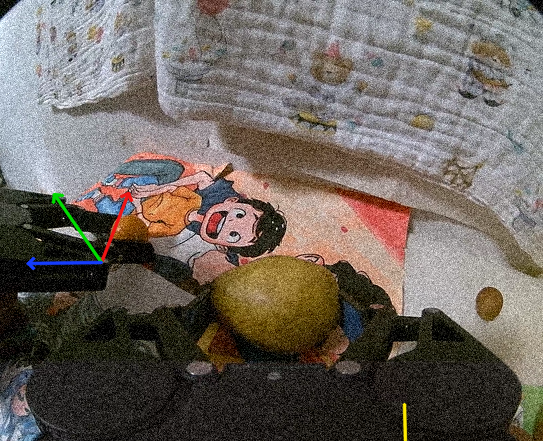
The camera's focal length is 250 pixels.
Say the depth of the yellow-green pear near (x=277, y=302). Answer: 11.0 centimetres
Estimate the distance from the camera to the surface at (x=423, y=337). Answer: 6.4 centimetres
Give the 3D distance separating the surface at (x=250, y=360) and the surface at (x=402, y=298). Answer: 12.5 centimetres
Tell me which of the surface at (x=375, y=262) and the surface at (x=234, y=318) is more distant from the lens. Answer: the surface at (x=375, y=262)
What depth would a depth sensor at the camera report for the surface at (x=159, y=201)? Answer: 25.2 centimetres
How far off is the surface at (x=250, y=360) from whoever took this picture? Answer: 13.9 centimetres
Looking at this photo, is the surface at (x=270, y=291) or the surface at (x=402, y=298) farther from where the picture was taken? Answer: the surface at (x=402, y=298)
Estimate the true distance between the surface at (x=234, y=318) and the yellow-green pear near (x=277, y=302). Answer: 2.3 centimetres
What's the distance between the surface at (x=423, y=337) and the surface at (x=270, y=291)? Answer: 6.9 centimetres
